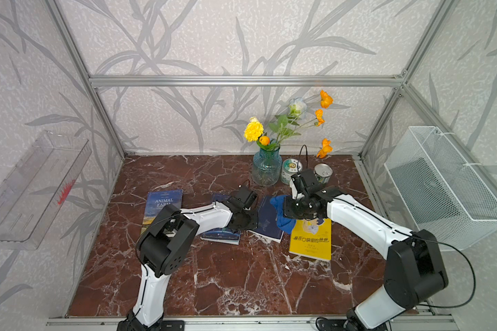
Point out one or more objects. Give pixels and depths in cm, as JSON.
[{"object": "glass vase teal", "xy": [265, 167], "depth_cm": 103.0}, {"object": "white wire basket", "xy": [466, 215], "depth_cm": 59.6}, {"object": "open silver tin can", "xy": [322, 174], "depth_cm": 109.0}, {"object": "yellow orange flower bouquet", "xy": [282, 126], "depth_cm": 94.6}, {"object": "clear acrylic shelf", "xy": [20, 211], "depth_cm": 68.6}]
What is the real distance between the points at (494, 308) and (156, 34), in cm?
126.5
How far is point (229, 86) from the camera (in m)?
1.008
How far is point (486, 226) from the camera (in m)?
0.598
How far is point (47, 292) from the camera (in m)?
0.781
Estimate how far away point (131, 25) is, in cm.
83.2
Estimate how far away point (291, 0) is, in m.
0.787
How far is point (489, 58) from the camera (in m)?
0.674
